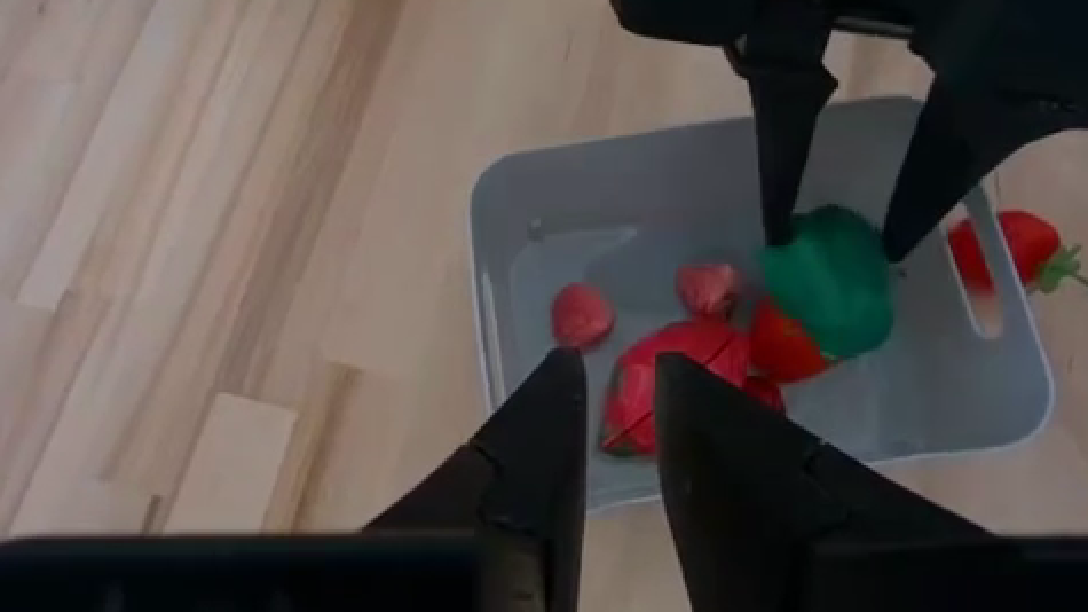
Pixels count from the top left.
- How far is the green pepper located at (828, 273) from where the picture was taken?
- ~26.6 cm.
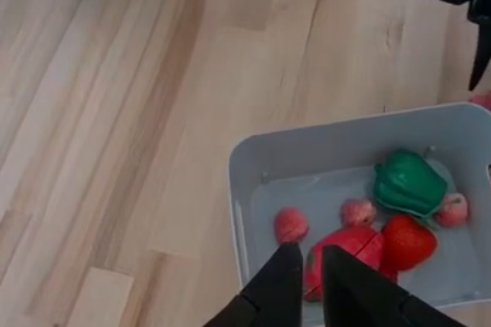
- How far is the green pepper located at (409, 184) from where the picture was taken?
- ~31.8 cm.
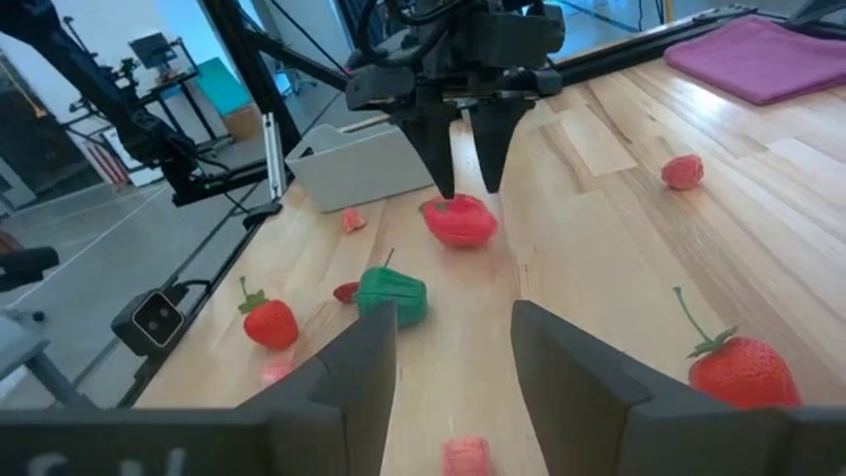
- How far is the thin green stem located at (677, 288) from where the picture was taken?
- ~27.0 cm.
